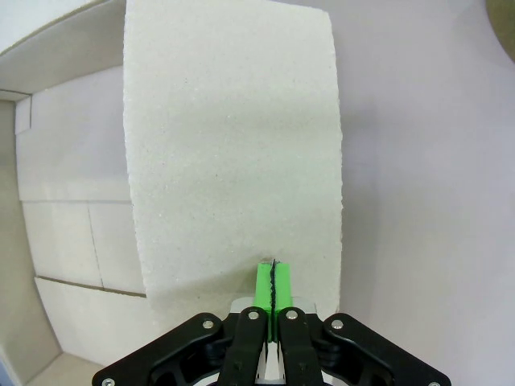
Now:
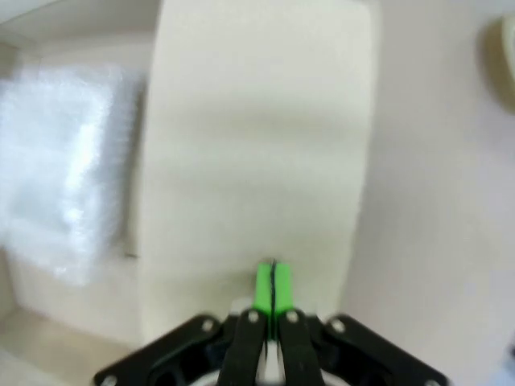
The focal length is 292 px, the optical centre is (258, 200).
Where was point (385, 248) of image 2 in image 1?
[427, 252]
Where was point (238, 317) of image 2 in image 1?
on the gripper
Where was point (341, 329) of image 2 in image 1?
on the gripper
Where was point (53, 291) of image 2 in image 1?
[88, 334]
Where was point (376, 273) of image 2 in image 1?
[421, 280]
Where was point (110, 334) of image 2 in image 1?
hidden
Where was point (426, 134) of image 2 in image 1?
[454, 116]
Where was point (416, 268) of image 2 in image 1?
[464, 268]
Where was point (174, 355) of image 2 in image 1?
on the gripper
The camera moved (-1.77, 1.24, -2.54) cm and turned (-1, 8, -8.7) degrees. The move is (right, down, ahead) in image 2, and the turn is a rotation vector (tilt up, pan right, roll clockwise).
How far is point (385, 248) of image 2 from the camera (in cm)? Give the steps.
Match in image 1: (427, 252)
Lens distortion: too large to triangulate
Estimated depth ≈ 25.9 cm
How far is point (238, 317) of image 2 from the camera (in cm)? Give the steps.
Match in image 1: it moves with the camera, so can't triangulate
Estimated depth ≈ 10.3 cm
